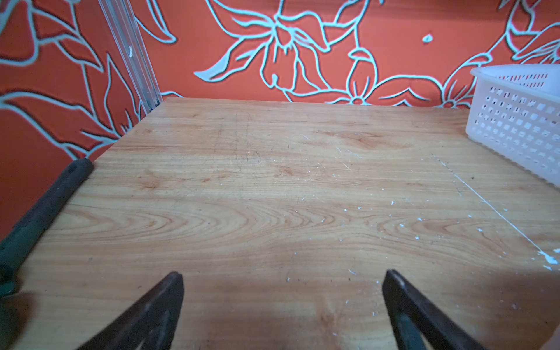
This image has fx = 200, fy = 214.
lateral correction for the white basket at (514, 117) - right
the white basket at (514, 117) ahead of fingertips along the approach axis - 23.4 centimetres
